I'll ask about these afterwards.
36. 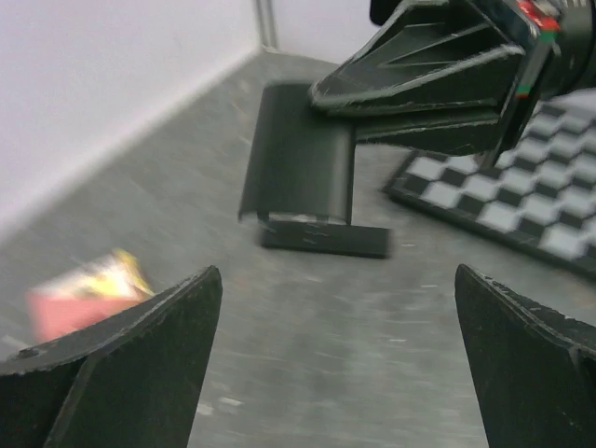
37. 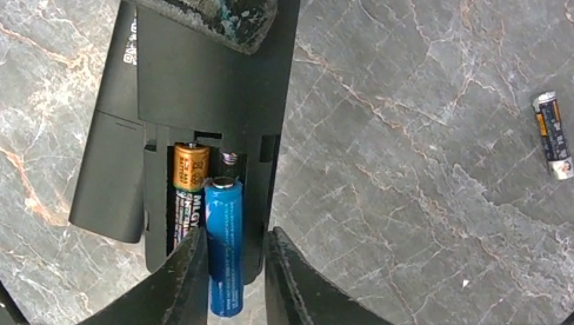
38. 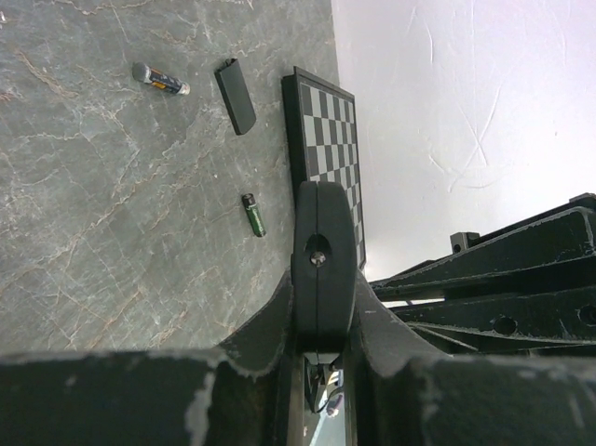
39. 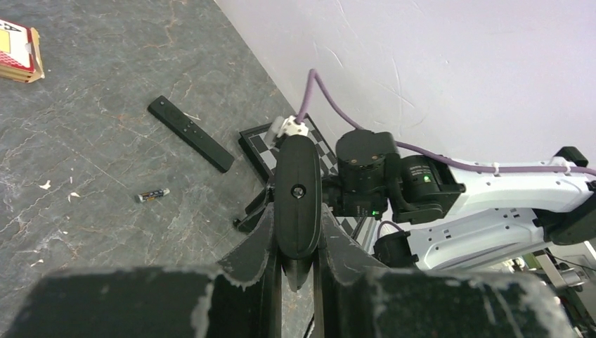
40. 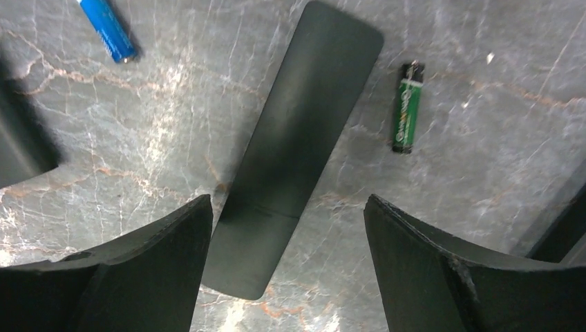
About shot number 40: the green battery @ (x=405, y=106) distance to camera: 0.141 m
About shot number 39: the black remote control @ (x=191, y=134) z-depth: 0.467 m
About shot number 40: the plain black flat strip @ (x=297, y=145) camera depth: 0.141 m
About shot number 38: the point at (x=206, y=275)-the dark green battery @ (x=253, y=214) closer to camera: The point at (x=206, y=275)
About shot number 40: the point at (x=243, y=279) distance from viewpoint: 0.162 m
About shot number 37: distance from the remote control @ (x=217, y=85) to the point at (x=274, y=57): 0.015 m
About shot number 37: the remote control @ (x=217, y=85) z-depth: 0.122 m
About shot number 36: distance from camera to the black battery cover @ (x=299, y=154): 0.146 m
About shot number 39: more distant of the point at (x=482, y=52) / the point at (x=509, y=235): The point at (x=482, y=52)
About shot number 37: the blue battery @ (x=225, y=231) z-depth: 0.137 m
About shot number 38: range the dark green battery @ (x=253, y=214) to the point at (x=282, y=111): 0.149 m
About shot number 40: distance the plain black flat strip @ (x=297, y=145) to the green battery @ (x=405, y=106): 0.054 m
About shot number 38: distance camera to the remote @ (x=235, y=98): 0.347 m
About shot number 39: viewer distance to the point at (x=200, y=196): 0.437 m
